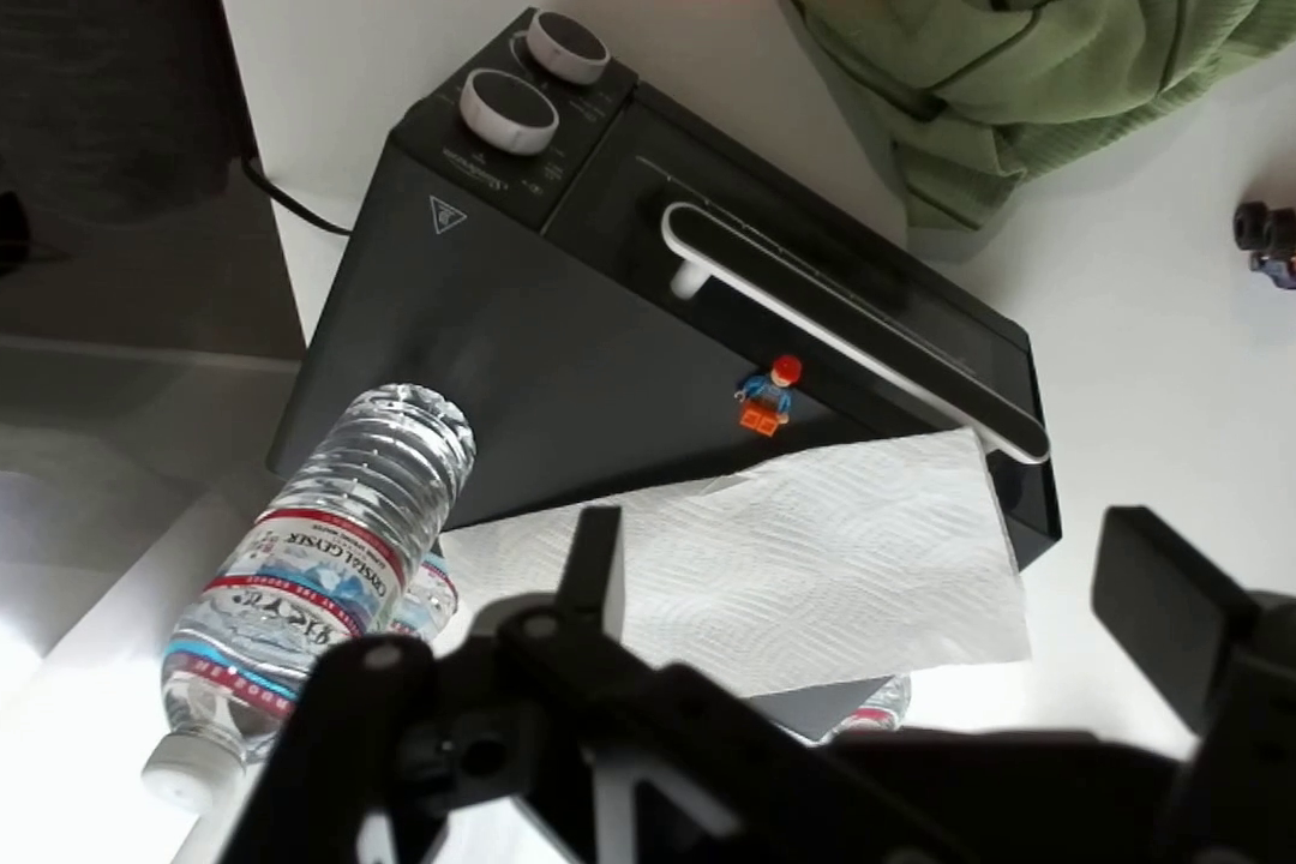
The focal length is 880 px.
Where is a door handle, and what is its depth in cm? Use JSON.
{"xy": [721, 256], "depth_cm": 35.8}
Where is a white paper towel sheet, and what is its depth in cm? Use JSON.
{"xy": [822, 571], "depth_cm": 44.5}
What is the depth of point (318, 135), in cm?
56.1
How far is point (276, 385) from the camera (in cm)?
161.6
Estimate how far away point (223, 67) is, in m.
1.000
